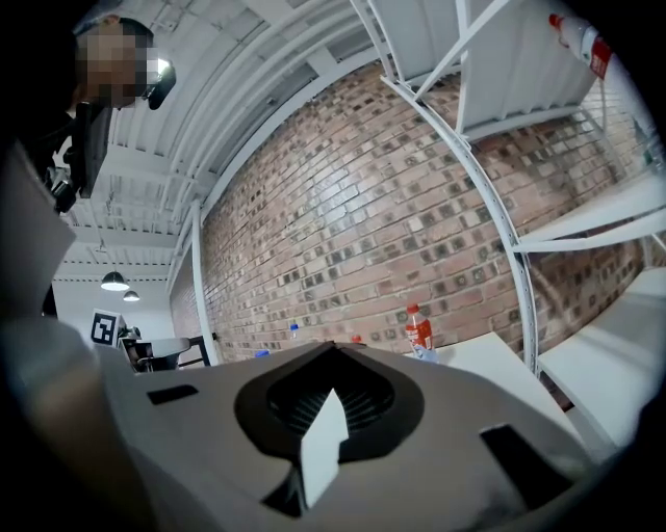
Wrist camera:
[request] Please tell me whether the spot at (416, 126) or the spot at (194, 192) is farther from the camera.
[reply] the spot at (194, 192)
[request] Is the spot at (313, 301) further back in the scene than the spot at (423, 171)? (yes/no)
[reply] yes
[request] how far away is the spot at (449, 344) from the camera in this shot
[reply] 447 millimetres
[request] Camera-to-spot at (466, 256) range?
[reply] 437 millimetres
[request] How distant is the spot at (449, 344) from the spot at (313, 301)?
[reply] 599 millimetres
